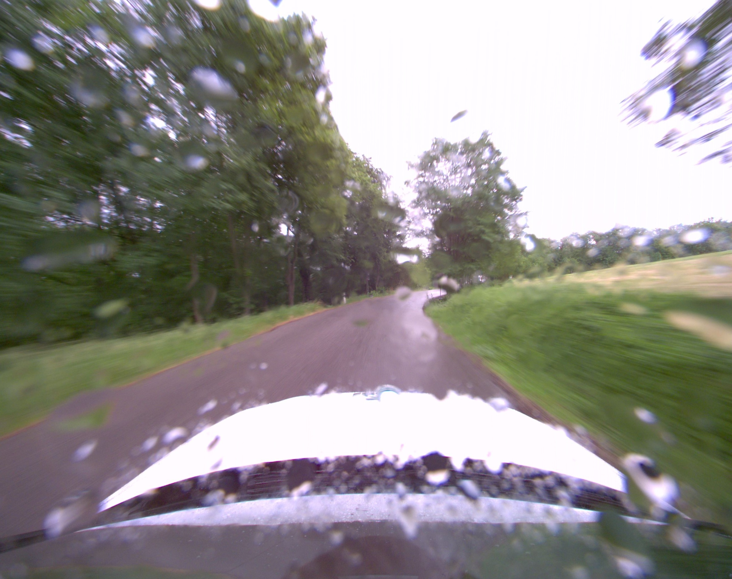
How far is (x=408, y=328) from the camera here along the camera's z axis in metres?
10.1

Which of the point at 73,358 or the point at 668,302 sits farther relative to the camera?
the point at 668,302

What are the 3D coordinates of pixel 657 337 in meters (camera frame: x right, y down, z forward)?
(4.34, 0.74, 4.15)

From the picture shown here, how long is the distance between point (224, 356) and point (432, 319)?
8952mm

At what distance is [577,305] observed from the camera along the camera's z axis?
18.8 ft

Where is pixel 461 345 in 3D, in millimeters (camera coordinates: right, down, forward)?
(2355, 1490, 7179)

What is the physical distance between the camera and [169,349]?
6411 millimetres

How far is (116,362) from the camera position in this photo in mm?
4798

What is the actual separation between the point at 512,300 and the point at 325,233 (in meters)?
21.4

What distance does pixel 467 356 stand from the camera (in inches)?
238

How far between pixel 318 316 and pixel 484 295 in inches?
309

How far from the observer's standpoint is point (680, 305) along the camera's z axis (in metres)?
5.23

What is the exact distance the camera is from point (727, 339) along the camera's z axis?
11.4 ft

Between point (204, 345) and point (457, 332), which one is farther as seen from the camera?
point (457, 332)

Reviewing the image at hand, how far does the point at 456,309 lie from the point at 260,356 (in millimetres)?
8683

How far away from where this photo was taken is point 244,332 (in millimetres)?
9100

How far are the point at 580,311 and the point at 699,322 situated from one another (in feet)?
5.10

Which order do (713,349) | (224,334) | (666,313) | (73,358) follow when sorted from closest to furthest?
(713,349), (73,358), (666,313), (224,334)

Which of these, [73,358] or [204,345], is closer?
[73,358]

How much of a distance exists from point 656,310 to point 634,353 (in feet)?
7.28

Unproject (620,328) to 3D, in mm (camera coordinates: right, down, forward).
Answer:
(4119, 663, 4526)

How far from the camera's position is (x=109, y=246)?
2405 centimetres

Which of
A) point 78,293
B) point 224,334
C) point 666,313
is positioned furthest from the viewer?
point 78,293
